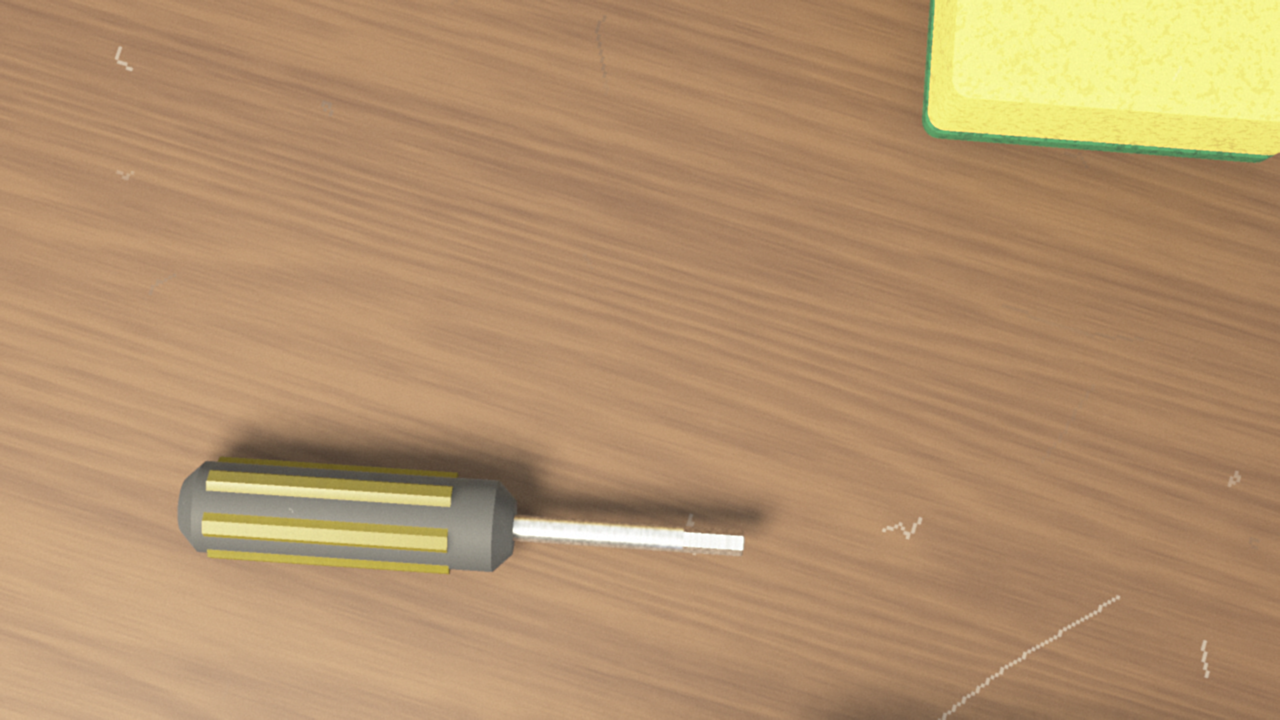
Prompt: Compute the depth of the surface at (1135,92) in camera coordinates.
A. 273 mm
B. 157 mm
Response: A. 273 mm

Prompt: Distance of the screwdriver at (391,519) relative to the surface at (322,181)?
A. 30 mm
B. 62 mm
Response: B. 62 mm

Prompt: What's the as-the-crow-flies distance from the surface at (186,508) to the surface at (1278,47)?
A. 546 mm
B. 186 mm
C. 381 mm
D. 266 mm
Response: B. 186 mm

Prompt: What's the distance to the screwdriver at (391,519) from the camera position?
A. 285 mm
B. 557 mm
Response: A. 285 mm

